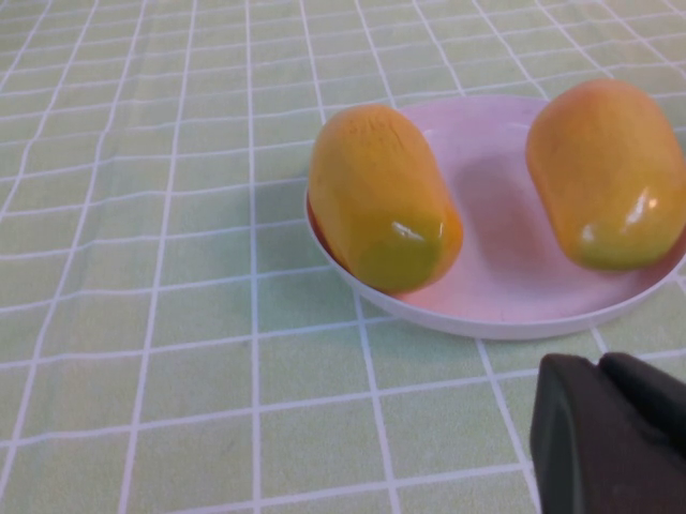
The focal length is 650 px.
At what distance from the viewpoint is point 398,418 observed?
0.256 metres

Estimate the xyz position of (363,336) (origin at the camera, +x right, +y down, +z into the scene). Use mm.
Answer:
(11, 32, 288)

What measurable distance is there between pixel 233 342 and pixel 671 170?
0.677 ft

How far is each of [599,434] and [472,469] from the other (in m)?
0.164

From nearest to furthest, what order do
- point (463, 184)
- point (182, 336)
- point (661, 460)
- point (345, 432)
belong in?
point (661, 460) < point (345, 432) < point (182, 336) < point (463, 184)

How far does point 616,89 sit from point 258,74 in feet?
0.888

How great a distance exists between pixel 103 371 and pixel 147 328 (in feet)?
0.092

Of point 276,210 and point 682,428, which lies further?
point 276,210

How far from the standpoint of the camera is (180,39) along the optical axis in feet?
1.817

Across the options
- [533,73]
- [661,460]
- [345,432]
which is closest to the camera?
[661,460]

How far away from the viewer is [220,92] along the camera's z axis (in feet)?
1.560

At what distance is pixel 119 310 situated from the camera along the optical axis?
314 mm

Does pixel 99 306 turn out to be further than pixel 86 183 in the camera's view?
No

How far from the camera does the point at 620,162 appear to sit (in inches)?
11.35

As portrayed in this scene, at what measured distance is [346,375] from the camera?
27.3 centimetres

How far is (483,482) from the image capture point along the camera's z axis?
0.765 feet

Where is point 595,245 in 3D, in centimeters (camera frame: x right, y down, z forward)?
(11.4, -0.9, 28.9)

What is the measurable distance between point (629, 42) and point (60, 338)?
43.9 cm

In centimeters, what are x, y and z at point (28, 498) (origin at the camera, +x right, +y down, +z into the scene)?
(-11.6, 8.7, 24.4)

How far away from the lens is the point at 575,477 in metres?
0.072

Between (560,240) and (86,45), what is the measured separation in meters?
0.446

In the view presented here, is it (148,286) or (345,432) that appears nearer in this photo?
(345,432)

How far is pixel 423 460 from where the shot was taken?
9.50 inches
